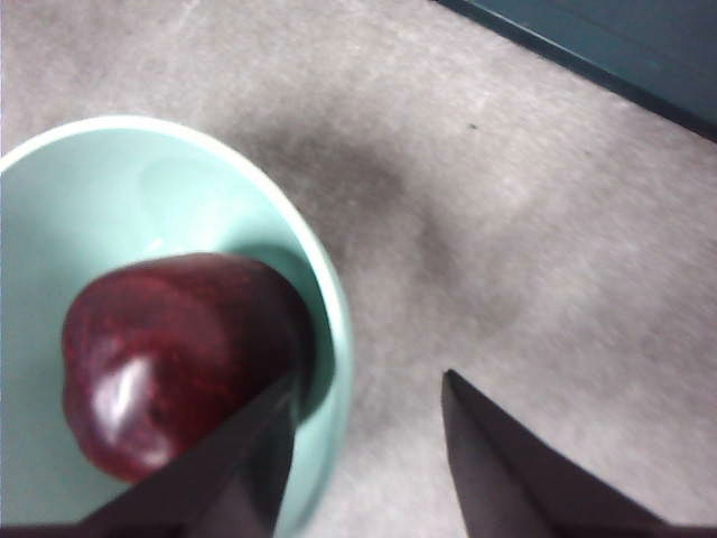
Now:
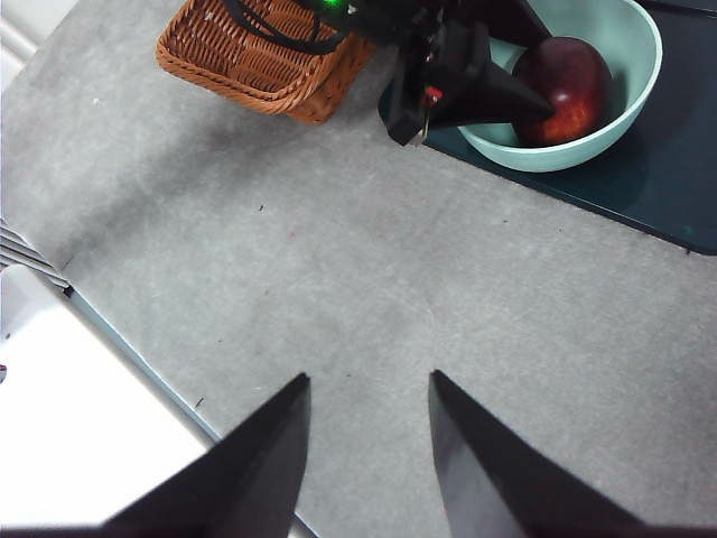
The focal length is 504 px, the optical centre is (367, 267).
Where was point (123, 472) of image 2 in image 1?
out of view
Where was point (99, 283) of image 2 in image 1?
out of view
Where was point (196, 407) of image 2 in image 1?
out of view
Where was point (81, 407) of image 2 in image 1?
out of view
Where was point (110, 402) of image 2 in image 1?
out of view
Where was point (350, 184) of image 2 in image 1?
[147, 23]
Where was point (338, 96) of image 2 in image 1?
out of view
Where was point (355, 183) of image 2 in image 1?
[158, 21]
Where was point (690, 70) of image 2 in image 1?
out of view
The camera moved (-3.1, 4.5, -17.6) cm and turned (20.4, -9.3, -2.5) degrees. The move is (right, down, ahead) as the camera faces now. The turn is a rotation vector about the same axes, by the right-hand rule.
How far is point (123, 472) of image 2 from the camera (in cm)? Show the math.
Same point in image 1: out of view, so can't triangulate
Estimated depth ≈ 36.8 cm
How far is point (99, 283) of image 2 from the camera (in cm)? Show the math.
Same point in image 1: out of view, so can't triangulate
Estimated depth ≈ 45.1 cm
